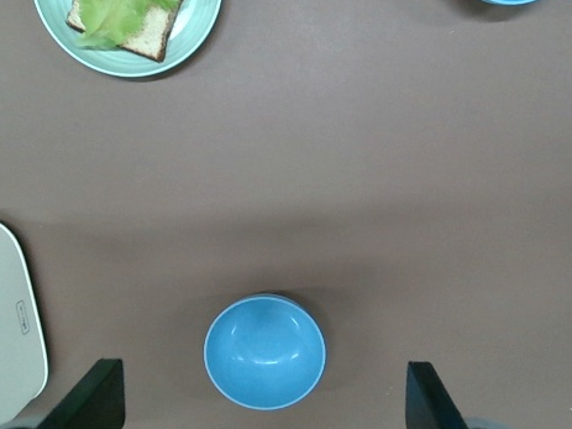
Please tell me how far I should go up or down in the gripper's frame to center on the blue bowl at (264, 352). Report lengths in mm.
167 mm down

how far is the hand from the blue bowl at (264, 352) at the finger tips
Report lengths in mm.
430 mm

